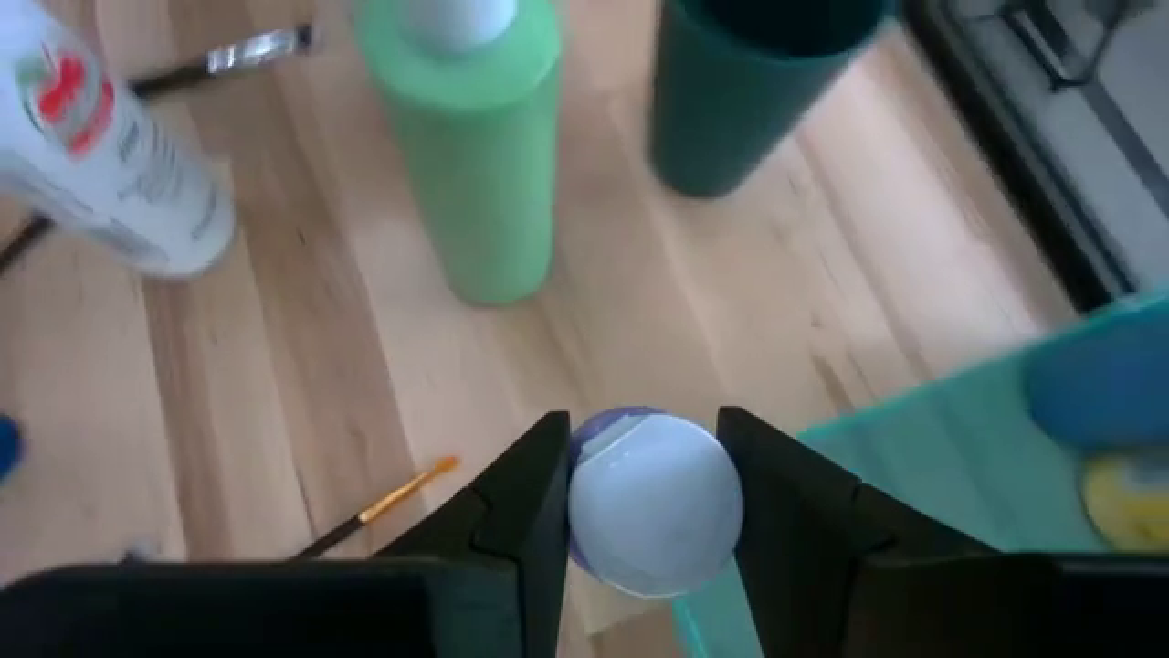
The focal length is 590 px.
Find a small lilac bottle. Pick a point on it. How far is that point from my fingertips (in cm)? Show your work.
Where the fingertips would meet: at (652, 428), depth ≈ 10.9 cm
Small lilac bottle: at (643, 498), depth ≈ 8.8 cm
Forward = object depth − fingertip depth = 8.8 − 10.9 = -2.1 cm
Right of the fingertips ≈ -0.3 cm
Down from the fingertips ≈ 0.7 cm
Distance = √(forward² + right² + down²) = √((-2.1)² + (-0.3)² + 0.7²) = 2.2 cm
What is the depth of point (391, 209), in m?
0.270
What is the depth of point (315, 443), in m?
0.236
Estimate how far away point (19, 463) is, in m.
0.223
